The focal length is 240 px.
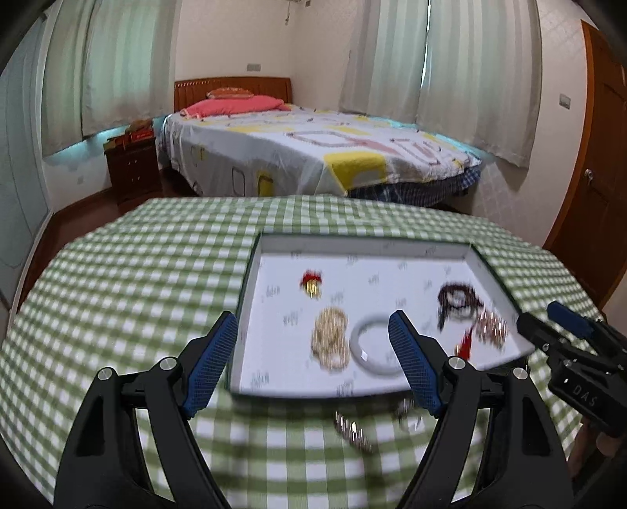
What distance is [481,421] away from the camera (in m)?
0.144

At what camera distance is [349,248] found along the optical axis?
12.88 inches

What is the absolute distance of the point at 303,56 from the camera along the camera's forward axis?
2.051 meters

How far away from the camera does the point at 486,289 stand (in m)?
0.285

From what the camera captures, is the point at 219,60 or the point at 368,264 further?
the point at 219,60

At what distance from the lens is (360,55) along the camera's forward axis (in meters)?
1.538

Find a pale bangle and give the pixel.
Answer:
[370,344]

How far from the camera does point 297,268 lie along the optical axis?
306 mm

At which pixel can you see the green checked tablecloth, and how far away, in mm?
[128,274], 265 mm

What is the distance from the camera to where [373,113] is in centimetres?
172.2

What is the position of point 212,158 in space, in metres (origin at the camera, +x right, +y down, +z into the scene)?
(-0.437, -0.407, 0.929)

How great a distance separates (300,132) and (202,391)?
34.21 inches

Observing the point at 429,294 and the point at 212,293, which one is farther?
the point at 429,294

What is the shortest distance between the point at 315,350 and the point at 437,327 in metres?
0.143

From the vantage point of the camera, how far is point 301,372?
7.59 inches

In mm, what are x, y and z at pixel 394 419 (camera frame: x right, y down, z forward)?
(68, 140, 158)

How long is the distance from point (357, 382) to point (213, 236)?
28.8cm

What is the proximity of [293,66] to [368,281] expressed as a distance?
2.943 m

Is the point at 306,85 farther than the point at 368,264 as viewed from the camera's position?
Yes
